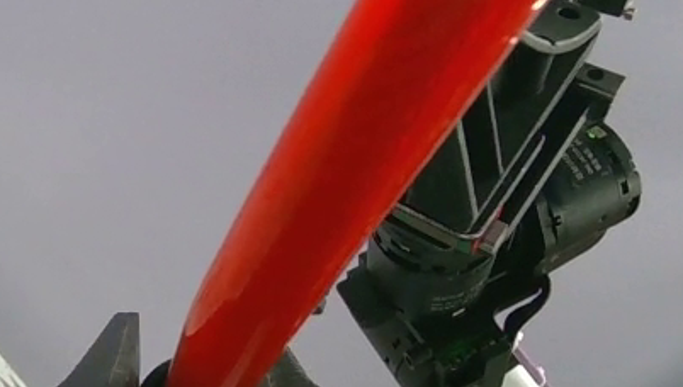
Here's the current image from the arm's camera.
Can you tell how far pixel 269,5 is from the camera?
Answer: The depth is 852 millimetres.
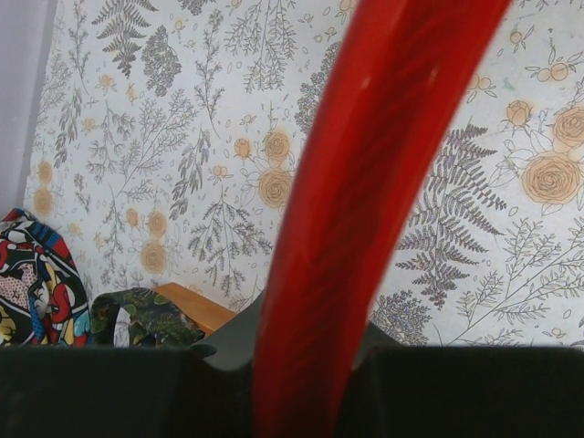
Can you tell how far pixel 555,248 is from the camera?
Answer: The depth is 295 millimetres.
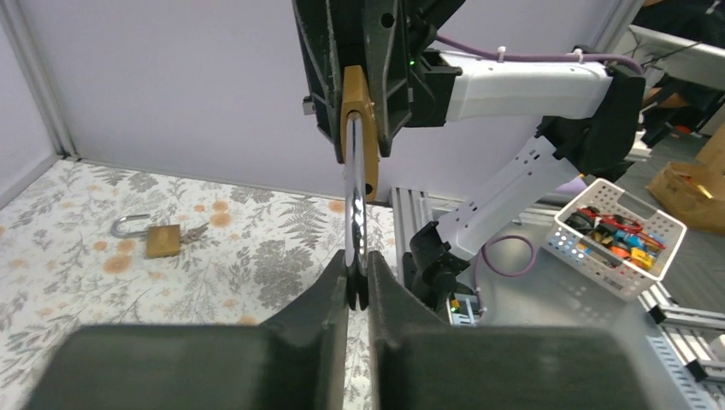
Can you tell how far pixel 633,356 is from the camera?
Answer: The depth is 636 millimetres.
